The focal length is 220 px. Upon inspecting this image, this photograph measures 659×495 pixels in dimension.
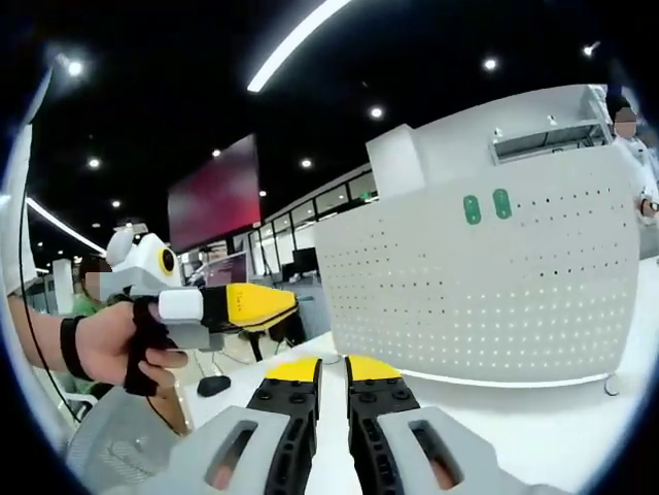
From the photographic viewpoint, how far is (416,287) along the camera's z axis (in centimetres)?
37.4

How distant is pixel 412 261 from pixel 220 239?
67.9cm

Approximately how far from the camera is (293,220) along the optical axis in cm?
550.7

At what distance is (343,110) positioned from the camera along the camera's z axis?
2.567 metres

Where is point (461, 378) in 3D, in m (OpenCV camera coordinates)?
(0.245, 0.235, 0.312)

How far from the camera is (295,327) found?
2567mm

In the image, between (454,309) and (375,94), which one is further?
(375,94)

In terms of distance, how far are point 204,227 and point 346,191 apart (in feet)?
12.091

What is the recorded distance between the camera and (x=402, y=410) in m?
0.058

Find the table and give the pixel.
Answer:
(577, 433)

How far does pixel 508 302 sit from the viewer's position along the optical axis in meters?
0.249

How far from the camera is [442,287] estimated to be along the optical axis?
13.25 inches

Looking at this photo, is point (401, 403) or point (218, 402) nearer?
point (401, 403)

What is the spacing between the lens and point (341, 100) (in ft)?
7.739

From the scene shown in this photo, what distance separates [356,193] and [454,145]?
209.5 cm

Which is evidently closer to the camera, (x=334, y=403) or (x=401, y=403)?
(x=401, y=403)

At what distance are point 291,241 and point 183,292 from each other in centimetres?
549.8

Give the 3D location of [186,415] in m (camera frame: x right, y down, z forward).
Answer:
(-0.320, 0.349, 0.295)
